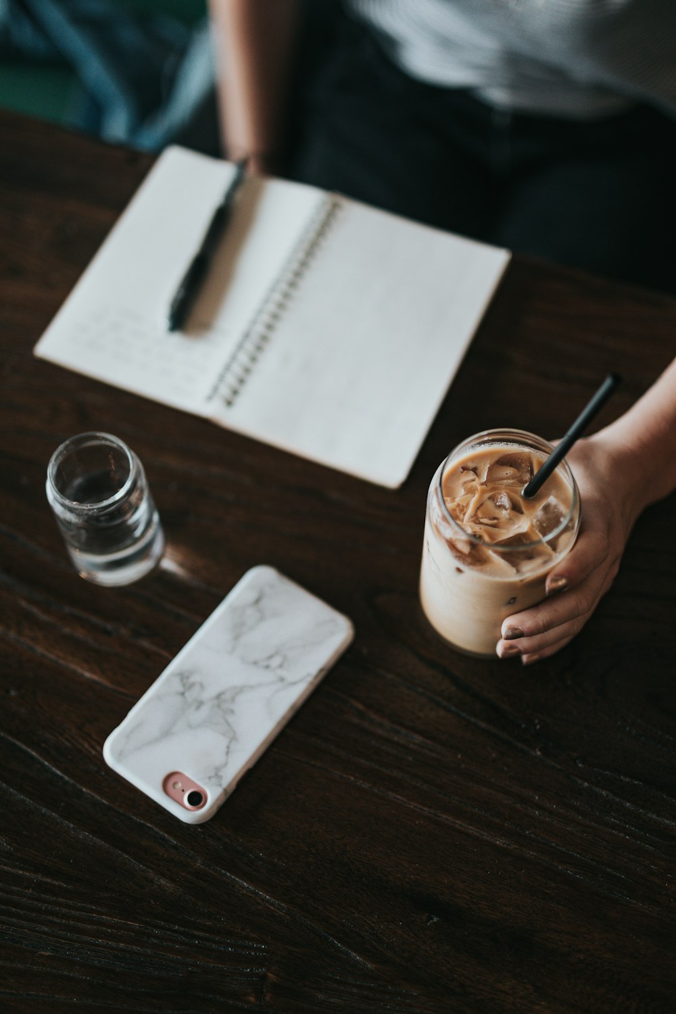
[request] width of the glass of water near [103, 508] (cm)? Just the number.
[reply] 5.2
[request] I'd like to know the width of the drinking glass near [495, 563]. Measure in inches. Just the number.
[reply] 2.6
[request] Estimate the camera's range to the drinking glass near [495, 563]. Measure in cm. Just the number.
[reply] 57.7
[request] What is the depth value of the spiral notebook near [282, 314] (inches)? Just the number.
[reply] 29.9
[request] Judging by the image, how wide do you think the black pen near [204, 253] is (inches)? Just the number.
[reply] 0.4
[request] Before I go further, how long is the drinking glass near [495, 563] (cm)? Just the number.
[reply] 11.0
